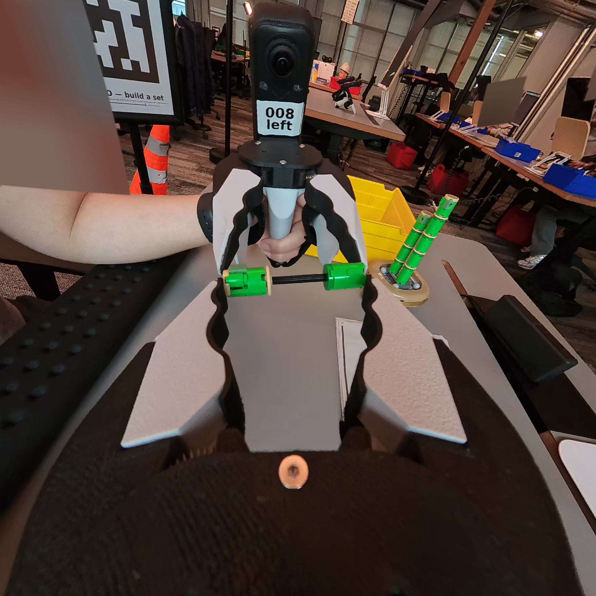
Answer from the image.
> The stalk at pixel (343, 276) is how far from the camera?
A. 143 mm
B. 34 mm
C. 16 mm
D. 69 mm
A.
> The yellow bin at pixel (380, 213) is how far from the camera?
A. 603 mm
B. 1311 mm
A.
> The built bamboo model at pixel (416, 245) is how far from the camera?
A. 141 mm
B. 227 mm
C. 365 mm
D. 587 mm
C.
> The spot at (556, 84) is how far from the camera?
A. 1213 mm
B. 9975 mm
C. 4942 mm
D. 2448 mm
C.
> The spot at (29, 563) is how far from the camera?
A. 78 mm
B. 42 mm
B.
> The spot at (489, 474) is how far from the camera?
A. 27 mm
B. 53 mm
B.
